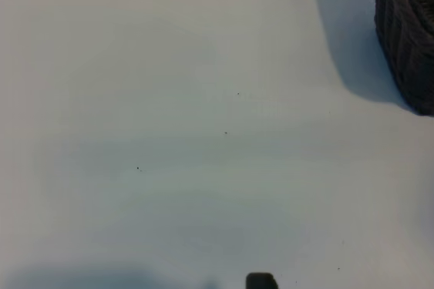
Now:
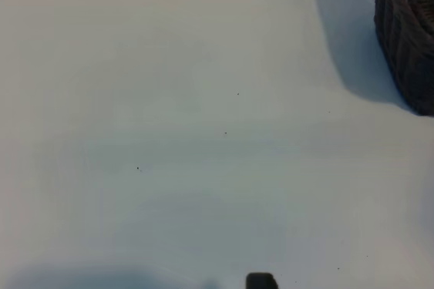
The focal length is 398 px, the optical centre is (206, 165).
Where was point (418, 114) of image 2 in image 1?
[419, 114]
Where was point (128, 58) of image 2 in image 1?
[128, 57]
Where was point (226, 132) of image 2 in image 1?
[226, 132]
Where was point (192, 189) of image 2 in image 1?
[192, 189]
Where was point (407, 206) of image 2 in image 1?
[407, 206]
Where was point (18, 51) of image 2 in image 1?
[17, 50]
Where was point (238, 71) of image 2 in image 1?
[238, 71]
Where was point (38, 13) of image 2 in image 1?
[38, 13]
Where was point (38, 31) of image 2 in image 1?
[38, 30]
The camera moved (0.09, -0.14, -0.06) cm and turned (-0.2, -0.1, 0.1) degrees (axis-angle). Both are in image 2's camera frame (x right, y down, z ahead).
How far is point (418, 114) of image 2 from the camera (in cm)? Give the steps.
Match in image 1: (419, 114)
Lens distortion: small
Corrected for the turn = (419, 114) rotated by (0.2, 0.1, -0.1) degrees = (420, 112)
Shift in x = 420 − 418 = 2 px, too small to triangulate
Estimated depth ≈ 38.7 cm
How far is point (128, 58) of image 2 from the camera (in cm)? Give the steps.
Match in image 1: (128, 57)
Lens distortion: small
Corrected for the turn = (128, 57) rotated by (0.2, 0.1, -0.1) degrees = (128, 56)
Shift in y = 56 − 58 = -2 px, too small to triangulate
Estimated depth ≈ 42.0 cm
